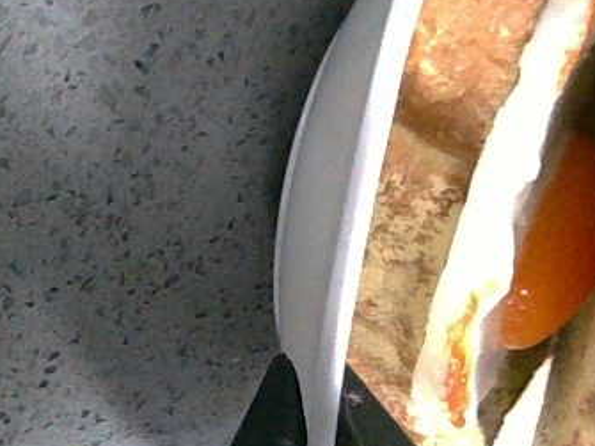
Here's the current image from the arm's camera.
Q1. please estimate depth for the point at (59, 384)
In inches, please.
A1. 4

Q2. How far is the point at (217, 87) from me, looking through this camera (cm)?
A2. 12

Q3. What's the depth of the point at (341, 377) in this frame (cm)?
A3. 9

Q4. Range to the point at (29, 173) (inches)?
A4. 4

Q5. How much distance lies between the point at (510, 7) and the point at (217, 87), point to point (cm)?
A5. 5

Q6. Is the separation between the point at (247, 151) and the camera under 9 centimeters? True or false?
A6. False

